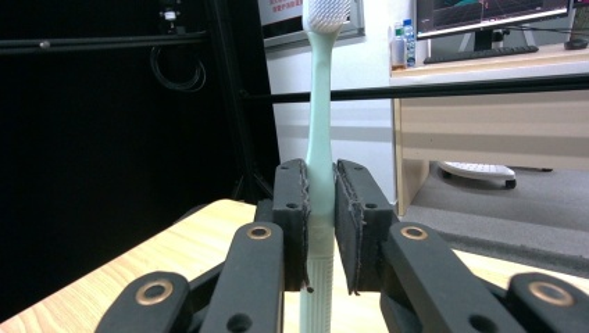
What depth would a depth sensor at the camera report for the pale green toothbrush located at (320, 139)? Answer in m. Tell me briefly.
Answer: Estimated at 0.097 m.
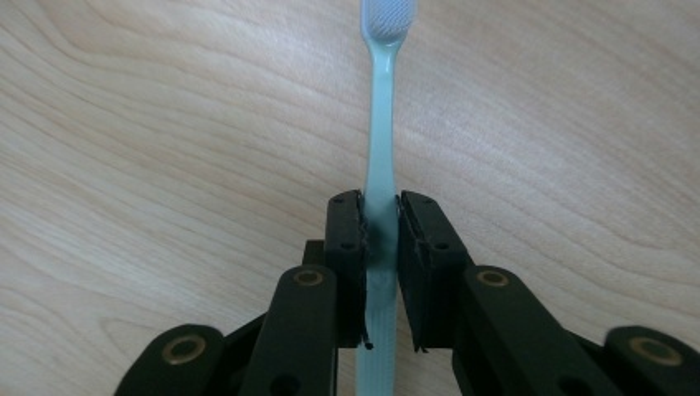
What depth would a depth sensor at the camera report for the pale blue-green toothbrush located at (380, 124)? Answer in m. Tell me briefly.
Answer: Estimated at 0.095 m.
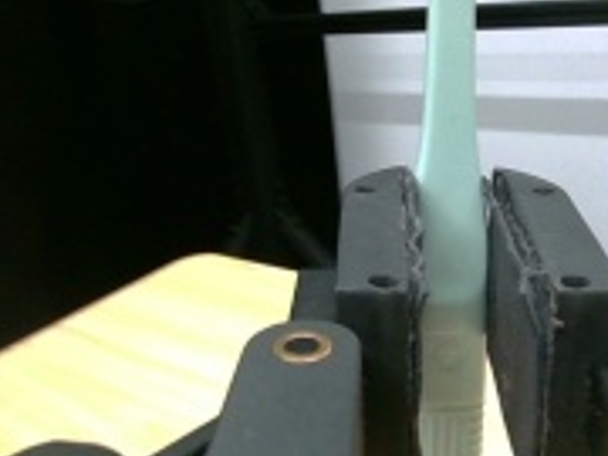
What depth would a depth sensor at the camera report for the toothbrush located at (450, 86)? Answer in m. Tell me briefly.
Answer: Estimated at 0.094 m.
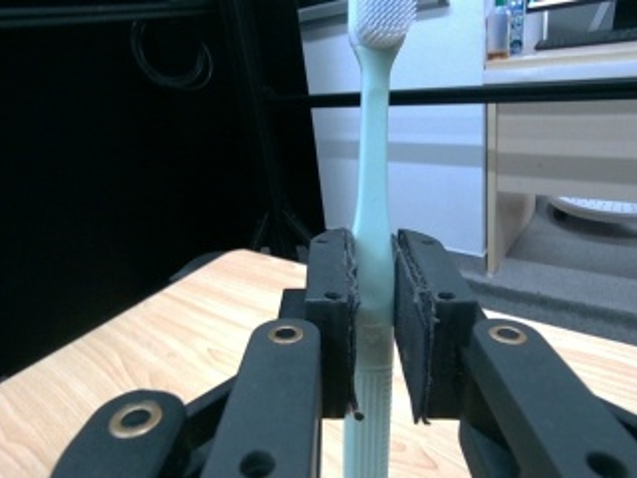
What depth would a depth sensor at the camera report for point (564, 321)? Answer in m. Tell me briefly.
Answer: Estimated at 1.321 m.
